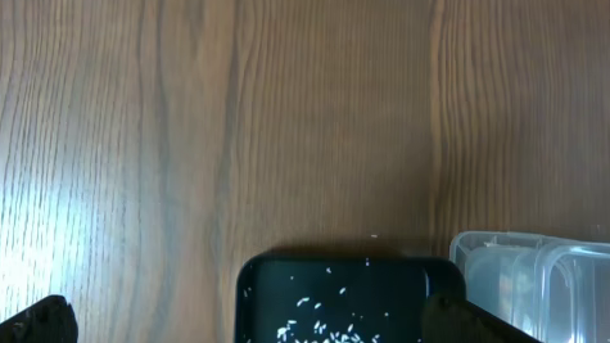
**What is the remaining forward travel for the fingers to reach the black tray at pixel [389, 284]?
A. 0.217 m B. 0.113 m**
A. 0.217 m

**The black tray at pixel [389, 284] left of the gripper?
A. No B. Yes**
A. No

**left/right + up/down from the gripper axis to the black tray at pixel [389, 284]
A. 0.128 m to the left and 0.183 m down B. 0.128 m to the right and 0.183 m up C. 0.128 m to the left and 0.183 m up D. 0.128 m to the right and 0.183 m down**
D. 0.128 m to the right and 0.183 m down

